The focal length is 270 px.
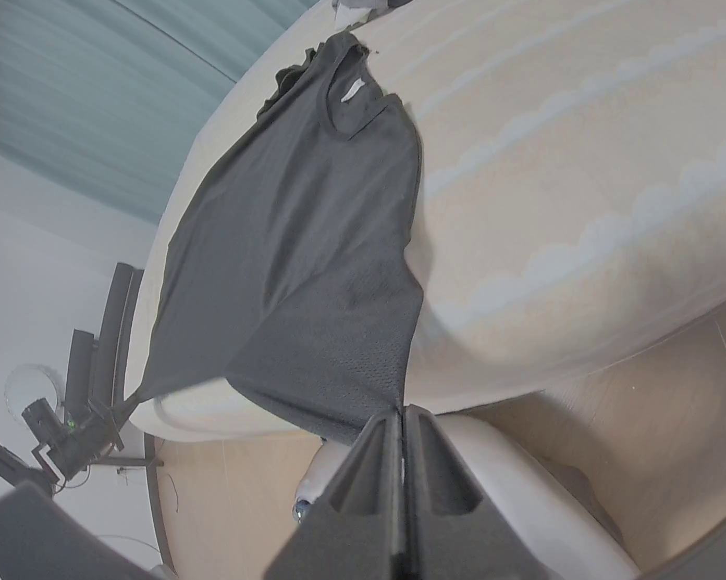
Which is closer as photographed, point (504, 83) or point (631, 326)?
point (631, 326)

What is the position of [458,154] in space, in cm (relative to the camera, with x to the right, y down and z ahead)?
(5.6, -8.1, 14.3)

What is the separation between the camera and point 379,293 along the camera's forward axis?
0.14m

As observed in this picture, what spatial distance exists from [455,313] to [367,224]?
78 millimetres

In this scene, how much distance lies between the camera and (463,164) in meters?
0.14

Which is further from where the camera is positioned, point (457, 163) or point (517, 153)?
point (457, 163)

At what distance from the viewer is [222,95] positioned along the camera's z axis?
4.348ft

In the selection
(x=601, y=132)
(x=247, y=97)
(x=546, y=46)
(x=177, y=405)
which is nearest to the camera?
(x=601, y=132)

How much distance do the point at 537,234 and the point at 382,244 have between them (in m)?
0.08

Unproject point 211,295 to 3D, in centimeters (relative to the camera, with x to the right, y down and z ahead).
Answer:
(-18.7, 0.9, 31.5)

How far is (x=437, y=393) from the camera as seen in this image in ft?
0.54

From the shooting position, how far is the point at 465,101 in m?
0.15

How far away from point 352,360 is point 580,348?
4.88 inches

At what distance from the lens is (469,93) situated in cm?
14.8

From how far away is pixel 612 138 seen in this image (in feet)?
0.28

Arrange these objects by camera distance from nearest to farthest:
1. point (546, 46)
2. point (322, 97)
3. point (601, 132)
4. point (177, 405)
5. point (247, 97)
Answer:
point (601, 132) < point (546, 46) < point (322, 97) < point (177, 405) < point (247, 97)

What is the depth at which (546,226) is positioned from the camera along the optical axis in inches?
4.05

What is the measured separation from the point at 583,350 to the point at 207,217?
20.80 inches

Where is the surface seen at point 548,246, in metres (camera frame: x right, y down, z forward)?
(0.082, -0.019, 0.101)

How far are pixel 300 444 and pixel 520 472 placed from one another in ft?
2.30

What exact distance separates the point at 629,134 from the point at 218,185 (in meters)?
0.55

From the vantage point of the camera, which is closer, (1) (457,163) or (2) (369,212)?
(1) (457,163)

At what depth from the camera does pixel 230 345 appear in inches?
9.87
